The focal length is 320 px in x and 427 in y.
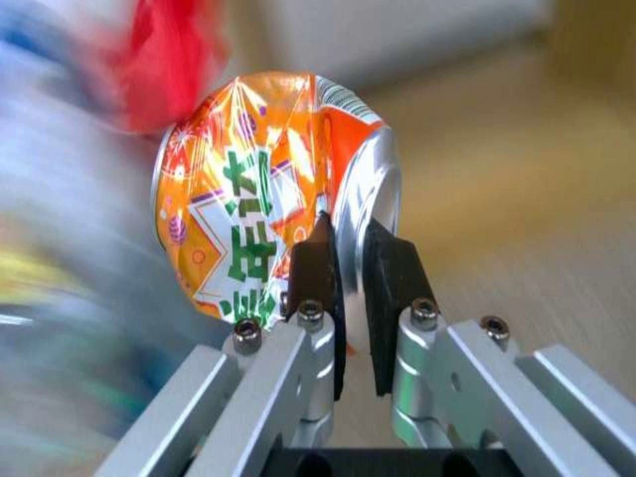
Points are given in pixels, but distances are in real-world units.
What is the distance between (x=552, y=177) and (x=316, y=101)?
47.6 centimetres

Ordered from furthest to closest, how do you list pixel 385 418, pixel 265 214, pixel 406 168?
pixel 406 168, pixel 385 418, pixel 265 214

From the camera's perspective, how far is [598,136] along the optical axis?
1.651 feet

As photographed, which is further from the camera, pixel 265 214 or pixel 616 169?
pixel 616 169

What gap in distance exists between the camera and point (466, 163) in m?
0.552

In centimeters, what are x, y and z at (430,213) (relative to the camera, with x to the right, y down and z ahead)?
(17.2, -2.8, 50.2)

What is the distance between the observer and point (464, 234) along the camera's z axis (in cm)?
45.9

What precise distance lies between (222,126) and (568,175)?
1.710 feet

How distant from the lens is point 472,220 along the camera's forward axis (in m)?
0.472

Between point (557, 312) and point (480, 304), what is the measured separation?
9.8 cm

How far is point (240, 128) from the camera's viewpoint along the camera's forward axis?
0.156 meters

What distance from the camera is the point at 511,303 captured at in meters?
0.477

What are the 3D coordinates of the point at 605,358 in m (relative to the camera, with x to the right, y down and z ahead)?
(0.358, 0.114, 0.401)

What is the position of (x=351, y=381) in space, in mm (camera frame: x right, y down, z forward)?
(47, 159, 475)

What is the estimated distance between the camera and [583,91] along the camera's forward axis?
22.95 inches

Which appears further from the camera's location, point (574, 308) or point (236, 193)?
point (574, 308)

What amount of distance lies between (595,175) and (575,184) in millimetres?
30

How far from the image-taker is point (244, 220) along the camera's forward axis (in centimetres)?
15.4

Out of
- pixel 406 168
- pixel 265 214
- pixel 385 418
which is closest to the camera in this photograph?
pixel 265 214

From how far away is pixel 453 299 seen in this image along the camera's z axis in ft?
1.670

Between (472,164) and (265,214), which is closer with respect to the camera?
(265,214)

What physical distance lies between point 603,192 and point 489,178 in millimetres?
140

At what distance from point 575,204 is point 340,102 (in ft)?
1.464
